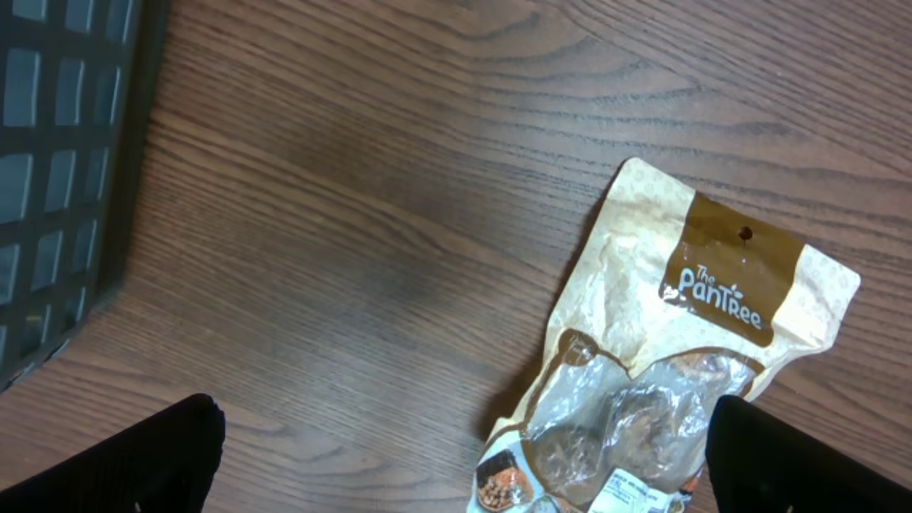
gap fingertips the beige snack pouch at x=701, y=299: 0.20 m.
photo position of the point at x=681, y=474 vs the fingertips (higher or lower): Lower.
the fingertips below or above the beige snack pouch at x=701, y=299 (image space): Below.
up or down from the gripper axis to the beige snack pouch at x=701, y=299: Down.
